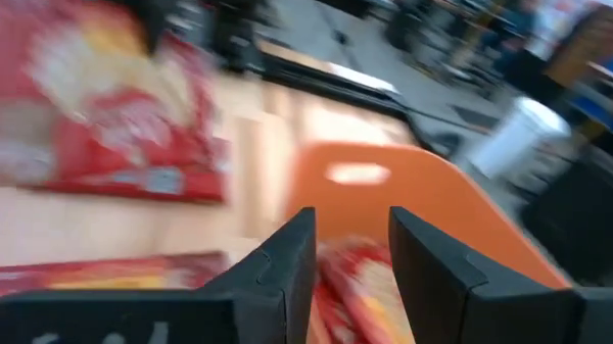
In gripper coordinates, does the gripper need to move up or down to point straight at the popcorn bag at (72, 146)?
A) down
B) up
A
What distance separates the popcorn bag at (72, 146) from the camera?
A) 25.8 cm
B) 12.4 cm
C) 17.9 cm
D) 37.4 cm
A
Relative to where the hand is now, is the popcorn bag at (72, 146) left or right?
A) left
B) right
A
